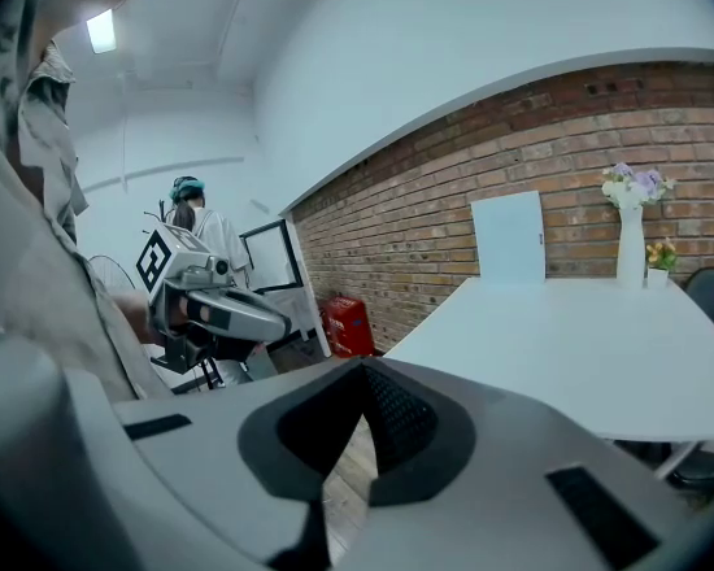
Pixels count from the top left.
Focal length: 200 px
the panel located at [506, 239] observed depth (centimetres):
58.6
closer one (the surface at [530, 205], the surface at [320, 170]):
surface at [530, 205]
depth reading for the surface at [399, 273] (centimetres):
114.8
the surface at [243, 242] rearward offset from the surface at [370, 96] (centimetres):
68.8
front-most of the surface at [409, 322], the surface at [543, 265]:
surface at [543, 265]
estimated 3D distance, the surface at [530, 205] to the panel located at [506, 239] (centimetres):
14.5
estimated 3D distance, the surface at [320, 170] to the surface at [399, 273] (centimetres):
83.9
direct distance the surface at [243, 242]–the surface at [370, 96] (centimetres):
127.3
